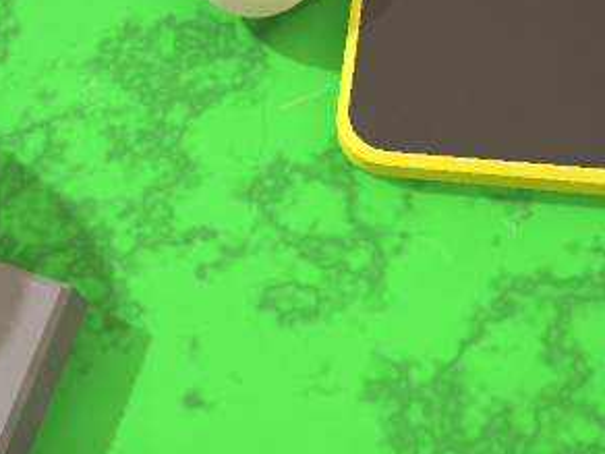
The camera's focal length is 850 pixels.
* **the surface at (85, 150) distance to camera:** 17.1 cm.
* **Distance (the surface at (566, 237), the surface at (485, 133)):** 2.4 cm.
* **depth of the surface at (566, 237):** 16.1 cm.
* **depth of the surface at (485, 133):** 15.9 cm.
